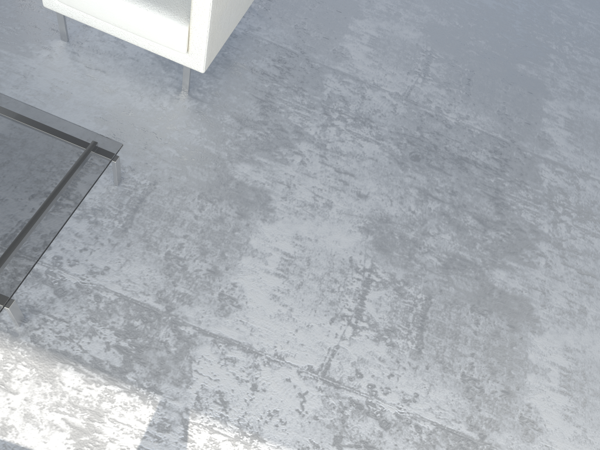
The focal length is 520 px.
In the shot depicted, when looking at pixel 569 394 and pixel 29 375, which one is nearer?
pixel 29 375

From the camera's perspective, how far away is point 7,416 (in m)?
1.54

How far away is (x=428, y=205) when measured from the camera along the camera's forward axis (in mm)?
2367

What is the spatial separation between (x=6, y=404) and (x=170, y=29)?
1.47m

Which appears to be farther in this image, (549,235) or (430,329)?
(549,235)

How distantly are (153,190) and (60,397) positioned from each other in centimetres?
83

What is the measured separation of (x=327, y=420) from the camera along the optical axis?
5.75ft

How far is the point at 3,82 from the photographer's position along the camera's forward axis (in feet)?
7.11

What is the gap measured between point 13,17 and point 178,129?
95cm

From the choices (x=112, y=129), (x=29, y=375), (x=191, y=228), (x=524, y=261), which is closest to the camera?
(x=29, y=375)

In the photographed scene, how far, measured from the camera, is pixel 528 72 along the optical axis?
3.11 metres

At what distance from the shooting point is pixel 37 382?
161cm

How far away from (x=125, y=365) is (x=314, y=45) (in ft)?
6.20

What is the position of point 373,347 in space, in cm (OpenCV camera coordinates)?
(27, 46, 193)

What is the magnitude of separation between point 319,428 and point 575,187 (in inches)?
73.1

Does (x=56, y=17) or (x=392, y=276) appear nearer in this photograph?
(x=392, y=276)

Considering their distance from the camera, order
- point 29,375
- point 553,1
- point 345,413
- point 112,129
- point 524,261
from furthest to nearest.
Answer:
point 553,1, point 524,261, point 112,129, point 345,413, point 29,375

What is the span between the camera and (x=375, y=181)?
93.2 inches

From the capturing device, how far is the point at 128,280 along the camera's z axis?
72.7 inches

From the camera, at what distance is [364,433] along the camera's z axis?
1760 mm

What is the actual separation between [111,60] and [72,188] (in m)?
0.88

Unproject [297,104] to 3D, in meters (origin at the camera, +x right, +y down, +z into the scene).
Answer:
(-0.01, -0.58, 2.51)

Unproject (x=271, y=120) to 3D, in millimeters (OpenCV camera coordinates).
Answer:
(-132, -486, 2415)
